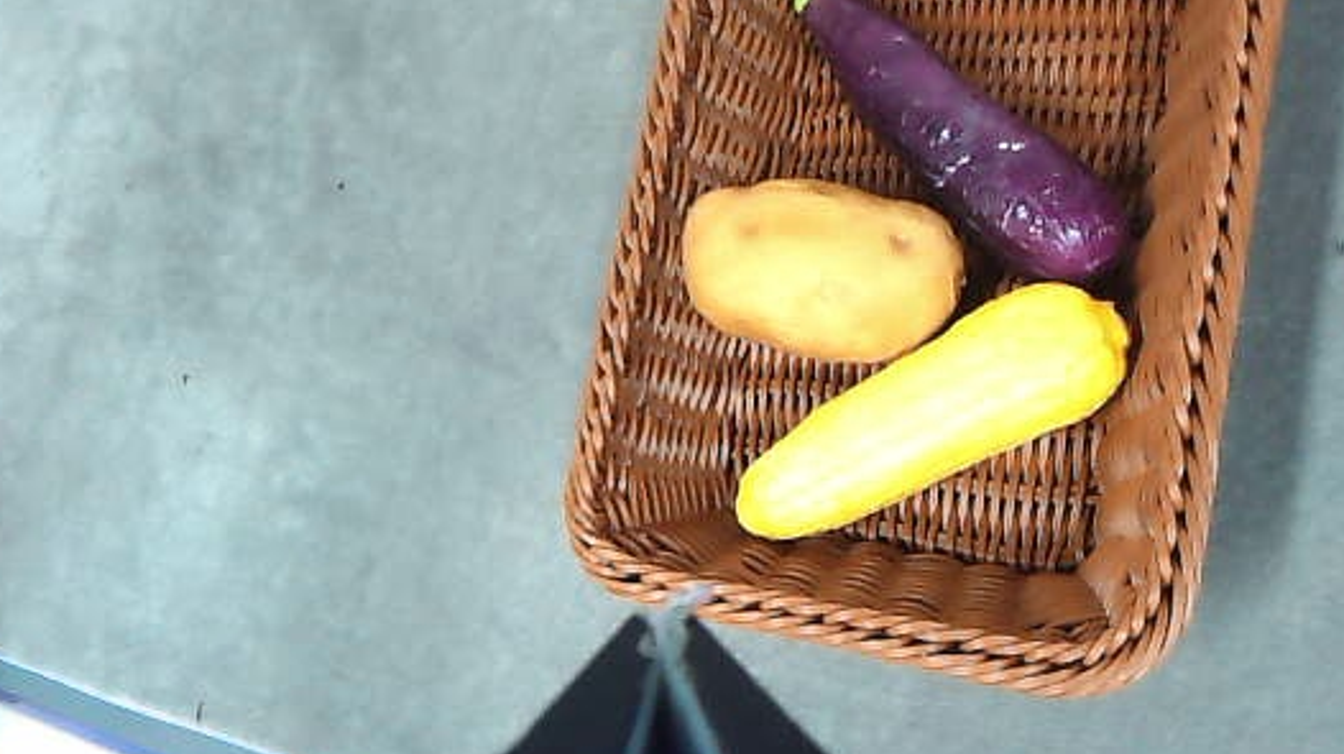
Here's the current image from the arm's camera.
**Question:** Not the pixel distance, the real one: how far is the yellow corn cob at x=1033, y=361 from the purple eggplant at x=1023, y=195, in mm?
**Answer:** 52

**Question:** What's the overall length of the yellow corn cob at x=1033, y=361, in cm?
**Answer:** 12.8

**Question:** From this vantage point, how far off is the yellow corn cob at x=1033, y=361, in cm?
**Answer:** 33.7

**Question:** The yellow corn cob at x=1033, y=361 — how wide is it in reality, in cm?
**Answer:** 3.8

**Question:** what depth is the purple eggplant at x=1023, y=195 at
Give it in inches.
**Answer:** 13.7

